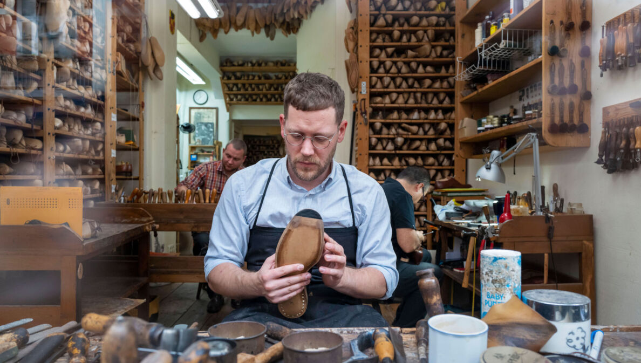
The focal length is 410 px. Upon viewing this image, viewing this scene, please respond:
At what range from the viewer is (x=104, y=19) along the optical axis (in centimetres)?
423

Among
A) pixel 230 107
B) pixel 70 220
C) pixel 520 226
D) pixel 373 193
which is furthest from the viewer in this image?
pixel 230 107

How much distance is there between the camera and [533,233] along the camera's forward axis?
2596 millimetres

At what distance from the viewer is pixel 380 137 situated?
5156mm

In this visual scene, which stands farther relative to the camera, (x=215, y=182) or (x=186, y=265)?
(x=215, y=182)

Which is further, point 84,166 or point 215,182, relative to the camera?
point 215,182

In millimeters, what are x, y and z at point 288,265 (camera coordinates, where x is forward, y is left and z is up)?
(1081, 84, -221)

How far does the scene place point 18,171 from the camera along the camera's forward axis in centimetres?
288

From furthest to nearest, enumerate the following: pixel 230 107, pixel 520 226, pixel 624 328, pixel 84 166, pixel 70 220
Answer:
pixel 230 107
pixel 84 166
pixel 520 226
pixel 70 220
pixel 624 328

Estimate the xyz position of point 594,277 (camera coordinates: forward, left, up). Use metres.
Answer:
(2.71, -1.82, -0.64)

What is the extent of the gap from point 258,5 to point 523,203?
5.78 m

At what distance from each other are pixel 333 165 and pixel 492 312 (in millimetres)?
890

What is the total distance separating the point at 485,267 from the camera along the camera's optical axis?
97 cm

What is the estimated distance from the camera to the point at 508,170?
4.04 meters

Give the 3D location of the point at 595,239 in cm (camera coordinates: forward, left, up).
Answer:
(268, -181, -38)

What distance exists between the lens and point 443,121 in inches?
200

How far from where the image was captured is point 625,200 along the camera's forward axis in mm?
2438

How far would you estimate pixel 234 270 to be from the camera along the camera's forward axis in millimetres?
1385

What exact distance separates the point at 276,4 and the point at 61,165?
480 cm

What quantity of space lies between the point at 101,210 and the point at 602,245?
3.53 metres

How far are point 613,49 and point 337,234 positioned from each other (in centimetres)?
217

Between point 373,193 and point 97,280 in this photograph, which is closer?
point 373,193

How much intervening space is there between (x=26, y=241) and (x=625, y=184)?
128 inches
